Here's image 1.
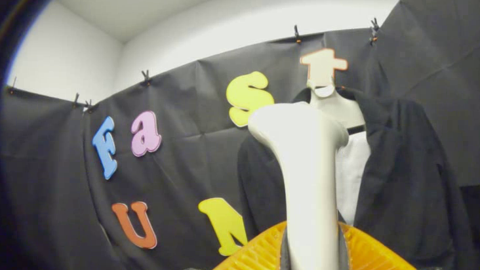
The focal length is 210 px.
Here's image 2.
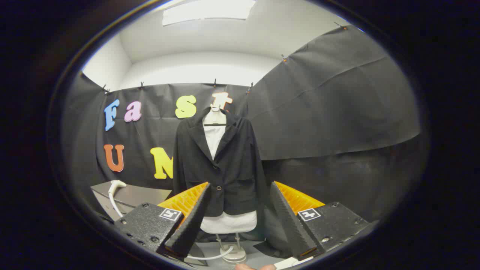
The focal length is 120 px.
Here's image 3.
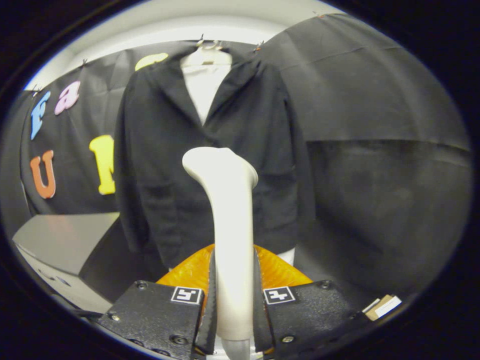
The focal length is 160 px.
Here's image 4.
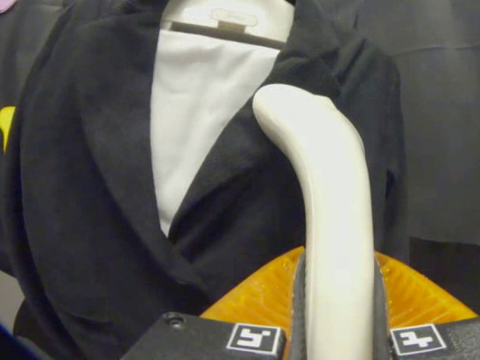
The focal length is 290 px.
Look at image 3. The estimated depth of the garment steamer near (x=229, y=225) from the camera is 12 cm.
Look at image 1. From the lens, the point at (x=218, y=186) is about 83 cm away.
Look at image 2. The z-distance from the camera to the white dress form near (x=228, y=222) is 46 cm.
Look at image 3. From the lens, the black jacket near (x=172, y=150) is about 28 cm away.
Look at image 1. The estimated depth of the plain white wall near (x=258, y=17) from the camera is 128 cm.
